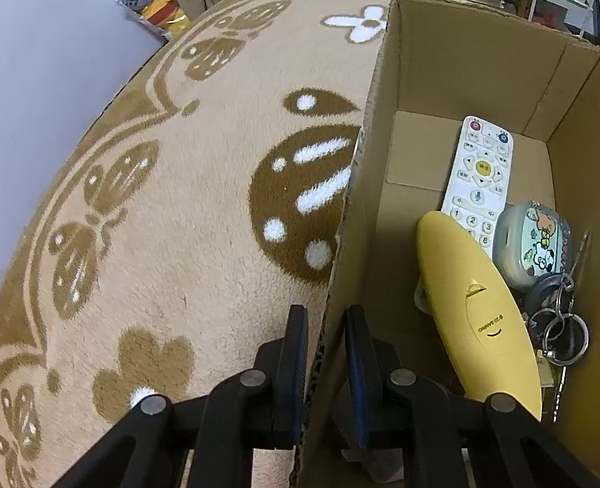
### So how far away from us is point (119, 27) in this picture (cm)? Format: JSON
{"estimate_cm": 82}

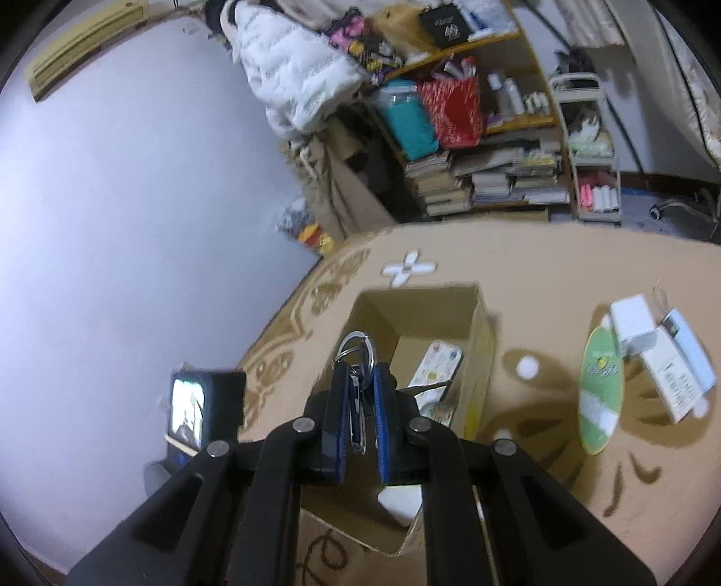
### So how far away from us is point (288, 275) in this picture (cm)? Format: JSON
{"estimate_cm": 143}

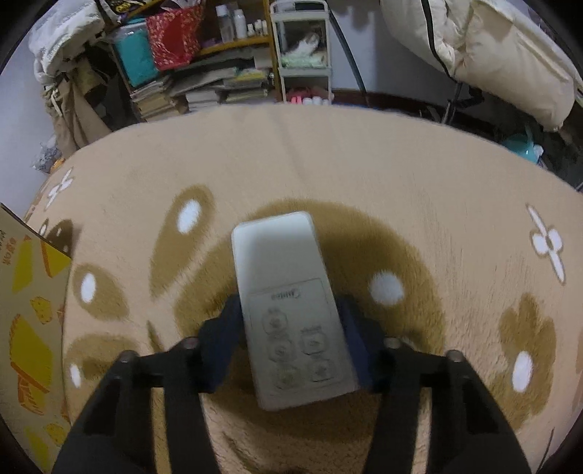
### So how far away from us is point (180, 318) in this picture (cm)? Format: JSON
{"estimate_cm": 13}

